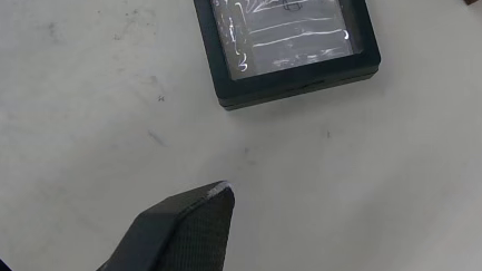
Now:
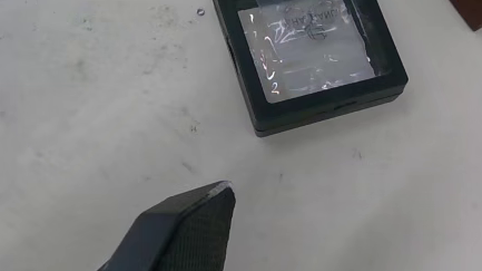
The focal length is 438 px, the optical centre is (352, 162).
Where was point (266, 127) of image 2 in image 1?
[230, 103]
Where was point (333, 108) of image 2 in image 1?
[300, 86]
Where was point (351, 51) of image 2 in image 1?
[327, 25]
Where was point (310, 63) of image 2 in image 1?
[282, 35]
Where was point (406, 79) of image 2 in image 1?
[379, 59]
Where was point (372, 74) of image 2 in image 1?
[347, 51]
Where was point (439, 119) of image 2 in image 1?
[415, 100]
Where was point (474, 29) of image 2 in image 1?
[468, 3]
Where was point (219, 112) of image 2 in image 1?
[188, 82]
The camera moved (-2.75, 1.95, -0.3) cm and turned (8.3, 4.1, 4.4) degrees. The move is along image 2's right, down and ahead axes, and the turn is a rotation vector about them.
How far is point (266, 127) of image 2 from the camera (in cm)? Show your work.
In image 1: (230, 103)
Lens distortion: small
Without the rotation = (230, 103) rotated by (-8.3, -4.1, -4.4) degrees = (195, 177)
Parallax in x = 195 - 266 = -71 px
Pixels from centre = 195 - 352 = -157 px
Depth = (focal length * move right - pixels from centre * move ahead) / parallax = (438 * (-2.75) - (-157) * (-0.3)) / (-71) = (-1204.5 - 47.1) / (-71) = -1251.6 / (-71) = 17.6 cm
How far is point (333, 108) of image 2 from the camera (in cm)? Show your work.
In image 1: (300, 86)
Lens distortion: small
Without the rotation = (300, 86) rotated by (-8.3, -4.1, -4.4) degrees = (266, 155)
Parallax in x = 266 - 333 = -67 px
Pixels from centre = 266 - 352 = -86 px
Depth = (focal length * move right - pixels from centre * move ahead) / parallax = (438 * (-2.75) - (-86) * (-0.3)) / (-67) = (-1204.5 - 25.8) / (-67) = -1230.3 / (-67) = 18.4 cm
